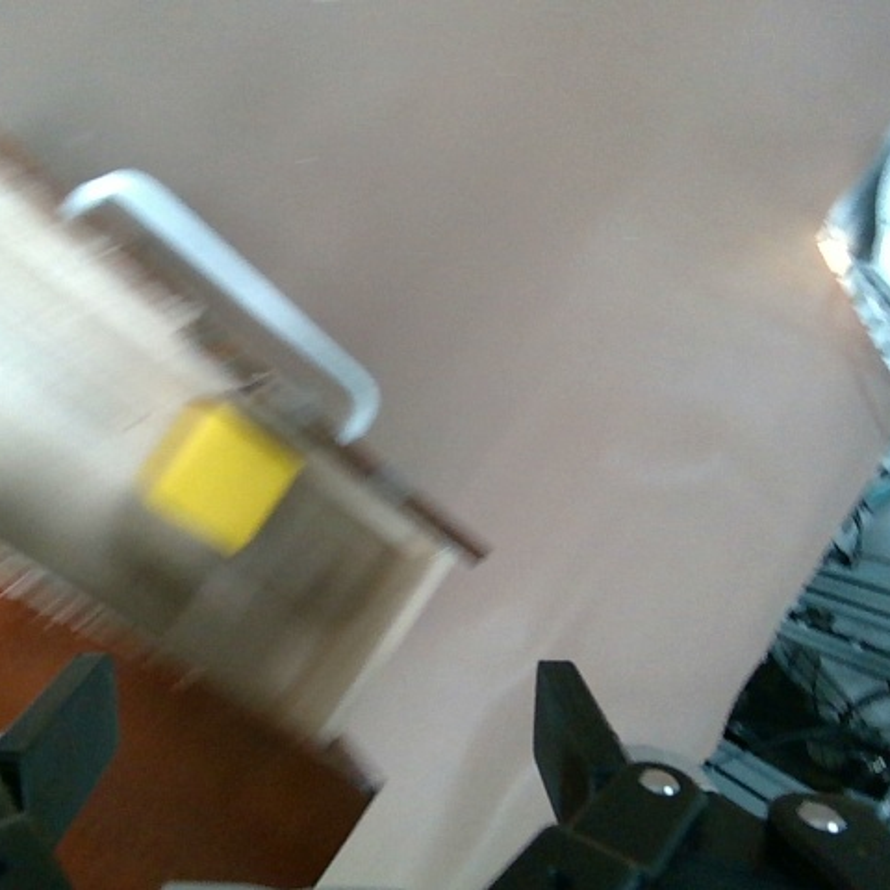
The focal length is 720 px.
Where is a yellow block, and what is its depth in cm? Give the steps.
Position in the image: (219, 481)
Opposite edges: (164, 439), (270, 514)
Size in pixels = sqrt((270 - 164)^2 + (514 - 439)^2) = 130 px
Real size ≈ 6.2 cm
Depth = focal length * real size / size in pixels = 720 * 6.2 / 130 = 34.3 cm
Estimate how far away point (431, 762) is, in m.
0.60
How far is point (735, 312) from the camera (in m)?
0.67
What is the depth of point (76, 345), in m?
0.34
